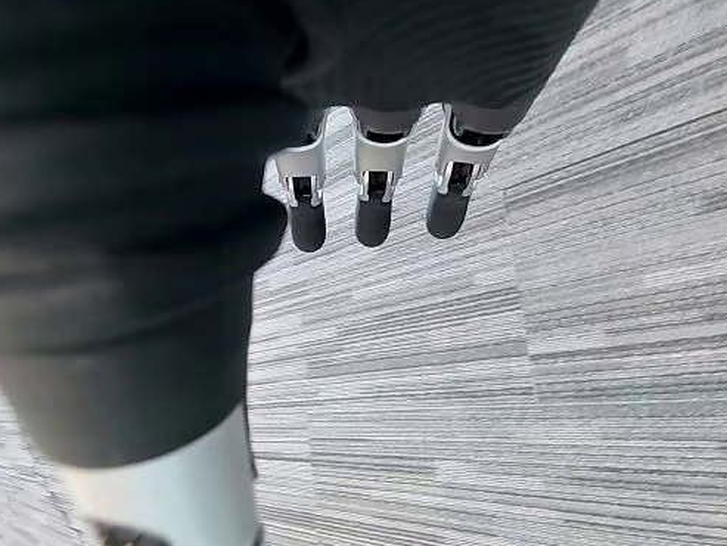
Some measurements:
Tell me the distance from the camera to the point at x=496, y=307.
A) 25 inches
B) 13 inches
-> A
quick q: the point at x=270, y=111 farther from cam than the point at x=475, y=272?
A) Yes
B) No
-> B
What's the camera-distance offset of the point at x=658, y=233 beyond the point at x=195, y=211?
A) 9 inches
B) 19 inches
-> B
